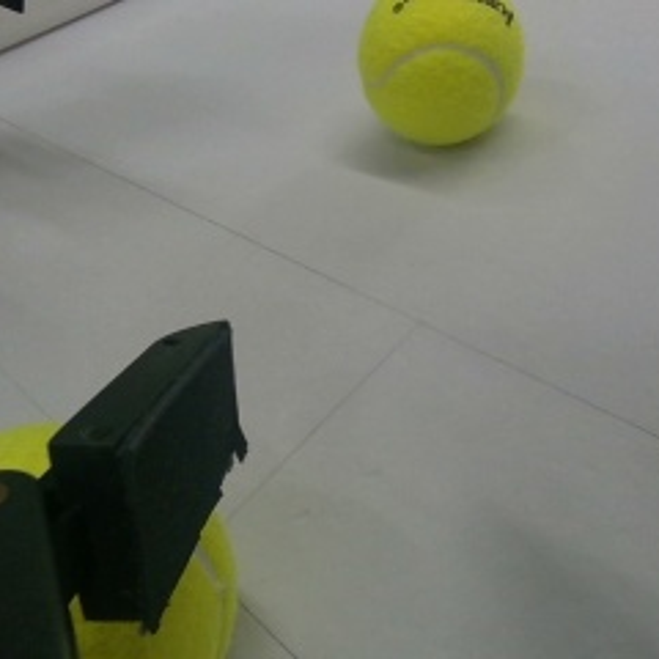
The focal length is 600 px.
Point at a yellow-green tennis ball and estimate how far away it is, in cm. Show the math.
Pixel: (440, 48)
Edge pixels: (361, 72), (520, 72)
Size in the image = 520 - 361 = 159 px
Actual size ~ 6.1 cm
Depth = focal length * actual size / size in the image = 600 * 6.1 / 159 = 23.0 cm
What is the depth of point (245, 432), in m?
0.170
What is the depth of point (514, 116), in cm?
26.8
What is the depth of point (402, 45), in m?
0.215
